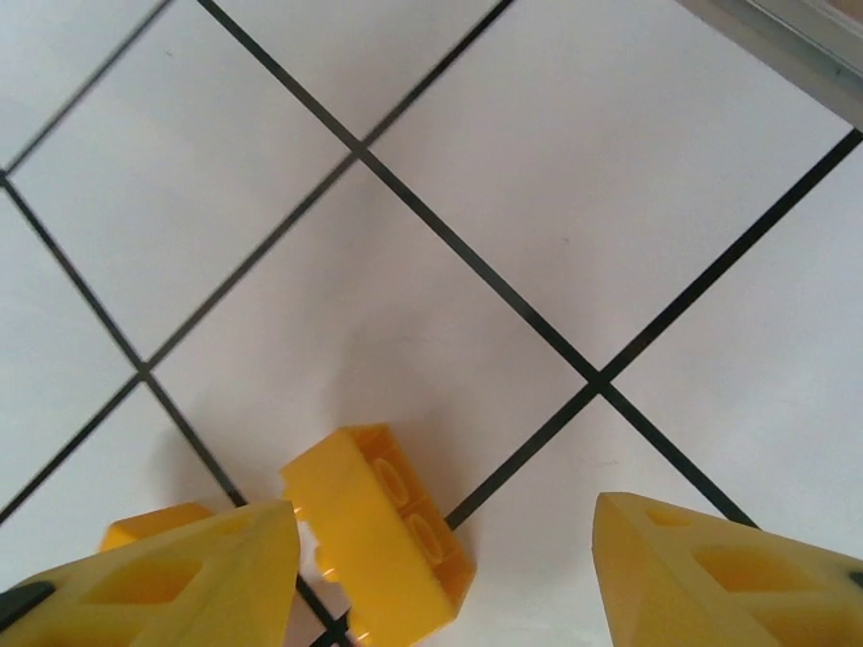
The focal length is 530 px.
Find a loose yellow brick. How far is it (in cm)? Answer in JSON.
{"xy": [386, 533], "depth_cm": 12.0}
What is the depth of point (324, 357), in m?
0.159
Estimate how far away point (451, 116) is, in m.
0.162
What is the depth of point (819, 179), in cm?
13.7
